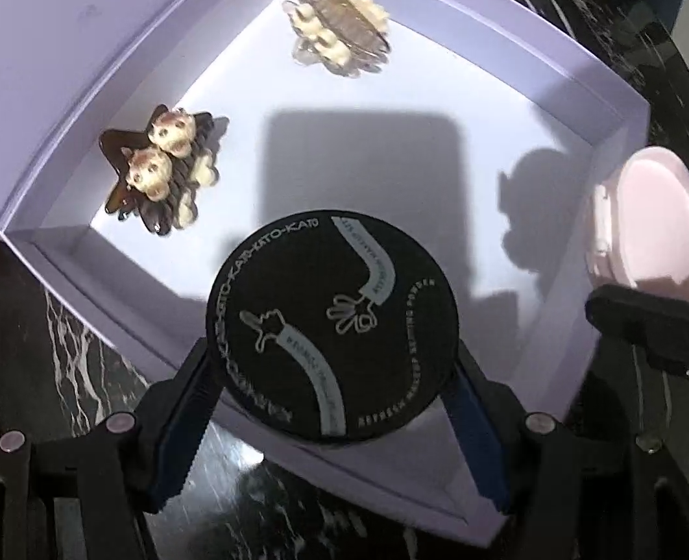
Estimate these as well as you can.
<question>In this picture, how far from the camera is the black round case @ (333, 328)? Answer in cm.</question>
<answer>~9.9 cm.</answer>
<question>In the actual world, the point at (235, 174) is how far from the open box @ (552, 45)? Answer in cm.</question>
<answer>~17.9 cm.</answer>
<question>which one is more distant the point at (24, 117) or the point at (235, 174)</question>
<answer>The point at (235, 174).</answer>
<question>does the open box @ (552, 45) sit further than 6.8 cm away from the lens</question>
<answer>Yes.</answer>
<question>Find the distance between the point at (538, 168) and the black round case @ (333, 328). Answer in cm.</question>
<answer>~16.7 cm.</answer>
<question>Which one is closer up, the point at (55, 396) or the point at (239, 368)?</question>
<answer>The point at (239, 368).</answer>
<question>Let me know the depth of the point at (538, 168). Answer in cm.</question>
<answer>~19.9 cm.</answer>
